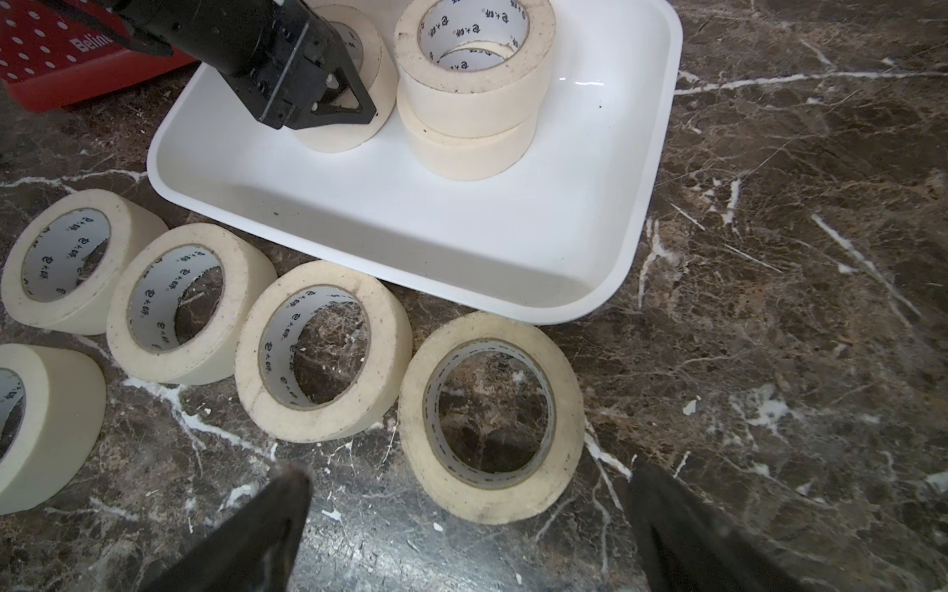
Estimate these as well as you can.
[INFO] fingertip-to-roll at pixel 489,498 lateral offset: right: 8 mm
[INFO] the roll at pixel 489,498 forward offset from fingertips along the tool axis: 56 mm
